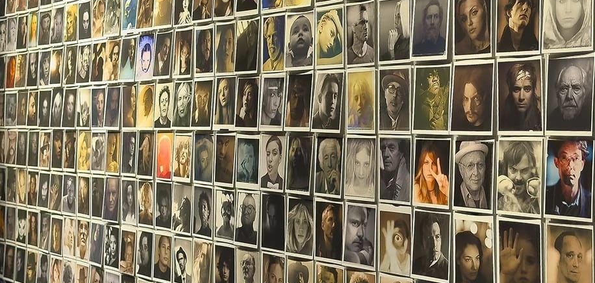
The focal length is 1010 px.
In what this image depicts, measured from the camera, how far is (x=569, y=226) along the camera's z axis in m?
2.06

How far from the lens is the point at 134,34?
369cm

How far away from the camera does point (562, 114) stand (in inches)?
81.3

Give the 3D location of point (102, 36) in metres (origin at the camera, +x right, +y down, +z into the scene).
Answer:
(-0.77, -0.41, 3.93)

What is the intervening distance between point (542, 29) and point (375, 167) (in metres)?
0.61

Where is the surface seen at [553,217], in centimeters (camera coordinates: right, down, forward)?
(52, 16, 209)

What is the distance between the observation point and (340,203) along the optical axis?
266 centimetres

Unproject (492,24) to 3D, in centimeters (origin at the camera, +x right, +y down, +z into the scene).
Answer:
(42, -25, 223)

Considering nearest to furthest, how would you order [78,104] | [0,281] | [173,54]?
1. [173,54]
2. [78,104]
3. [0,281]

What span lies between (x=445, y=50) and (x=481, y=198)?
1.16 ft

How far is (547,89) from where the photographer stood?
210 cm

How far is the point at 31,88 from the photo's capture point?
455 centimetres

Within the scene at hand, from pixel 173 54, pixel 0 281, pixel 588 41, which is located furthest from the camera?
pixel 0 281

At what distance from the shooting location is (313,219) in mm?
2761

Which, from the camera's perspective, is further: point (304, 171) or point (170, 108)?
point (170, 108)

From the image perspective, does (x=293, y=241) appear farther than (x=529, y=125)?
Yes

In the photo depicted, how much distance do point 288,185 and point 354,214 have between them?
304 millimetres

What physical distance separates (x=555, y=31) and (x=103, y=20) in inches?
89.1

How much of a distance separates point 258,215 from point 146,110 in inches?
31.9

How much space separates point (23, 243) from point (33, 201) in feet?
0.79

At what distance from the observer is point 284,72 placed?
2.87 m

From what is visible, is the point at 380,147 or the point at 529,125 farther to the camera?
the point at 380,147

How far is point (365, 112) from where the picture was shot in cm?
258
